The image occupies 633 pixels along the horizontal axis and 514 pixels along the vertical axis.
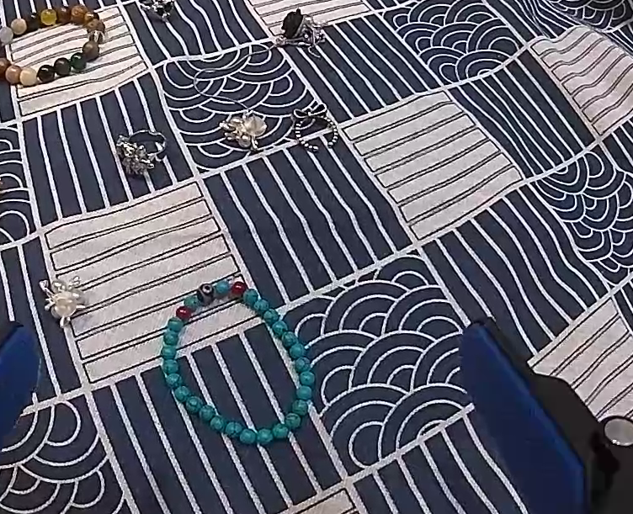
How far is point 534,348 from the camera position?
0.210m

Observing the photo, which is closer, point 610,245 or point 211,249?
point 211,249

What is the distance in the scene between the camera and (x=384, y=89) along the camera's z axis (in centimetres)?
26.7

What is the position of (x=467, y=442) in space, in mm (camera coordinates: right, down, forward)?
(61, 74, 190)

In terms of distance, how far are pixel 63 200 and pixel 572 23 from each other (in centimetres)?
34.0

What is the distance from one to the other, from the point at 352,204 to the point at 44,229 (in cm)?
13.6

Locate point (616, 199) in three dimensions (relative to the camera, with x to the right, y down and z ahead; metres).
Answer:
(0.167, -0.024, 0.251)

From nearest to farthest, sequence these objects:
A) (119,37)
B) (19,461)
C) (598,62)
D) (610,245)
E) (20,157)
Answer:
1. (19,461)
2. (20,157)
3. (610,245)
4. (119,37)
5. (598,62)

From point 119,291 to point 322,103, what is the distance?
0.138 metres

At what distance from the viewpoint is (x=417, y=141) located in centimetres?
25.5

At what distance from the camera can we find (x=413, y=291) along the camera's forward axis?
0.217 m

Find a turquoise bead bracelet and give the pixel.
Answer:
(239, 363)

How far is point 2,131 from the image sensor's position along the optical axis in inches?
8.62

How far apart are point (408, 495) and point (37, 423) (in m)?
0.140

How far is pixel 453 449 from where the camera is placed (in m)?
0.188

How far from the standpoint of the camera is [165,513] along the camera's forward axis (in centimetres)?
16.5

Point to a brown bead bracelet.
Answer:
(45, 48)

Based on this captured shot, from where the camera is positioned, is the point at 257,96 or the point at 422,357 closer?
the point at 422,357

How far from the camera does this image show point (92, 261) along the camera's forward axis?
0.199 metres
